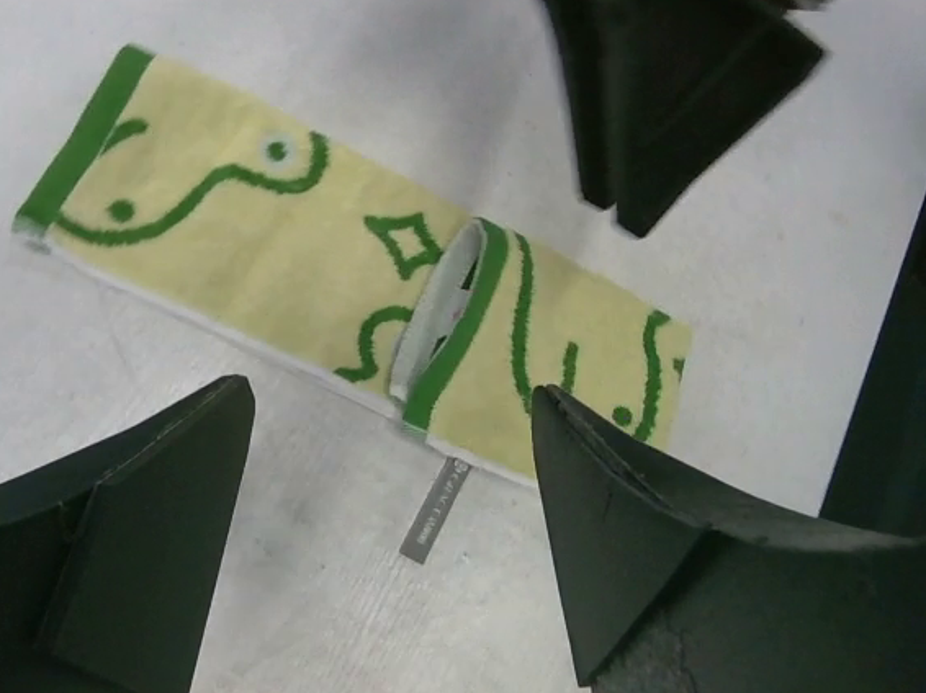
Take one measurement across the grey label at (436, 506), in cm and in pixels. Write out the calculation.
Physical size ≈ 5.4 cm
Opposite edges: (410, 559), (459, 461)
Size in pixels = √((459 - 410)² + (559 - 461)²) = 110 px
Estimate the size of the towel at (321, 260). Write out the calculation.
Physical size ≈ 34.1 cm
Opposite edges: (70, 135), (666, 433)
Size in pixels = √((666 - 70)² + (433 - 135)²) = 666 px
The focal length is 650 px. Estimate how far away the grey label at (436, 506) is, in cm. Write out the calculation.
Distance from the camera = focal length × physical size / size in pixels = 650 × 5.4 / 110 = 31.9 cm
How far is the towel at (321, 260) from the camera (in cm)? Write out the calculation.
Distance from the camera = focal length × physical size / size in pixels = 650 × 34.1 / 666 = 33.3 cm
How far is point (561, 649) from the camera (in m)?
0.32
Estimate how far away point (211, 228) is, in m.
0.32
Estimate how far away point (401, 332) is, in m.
0.33
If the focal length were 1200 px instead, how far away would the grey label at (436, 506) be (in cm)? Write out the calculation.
Distance from the camera = focal length × physical size / size in pixels = 1200 × 5.4 / 110 = 58.9 cm
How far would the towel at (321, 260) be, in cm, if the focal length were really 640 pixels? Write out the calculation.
Distance from the camera = focal length × physical size / size in pixels = 640 × 34.1 / 666 = 32.8 cm
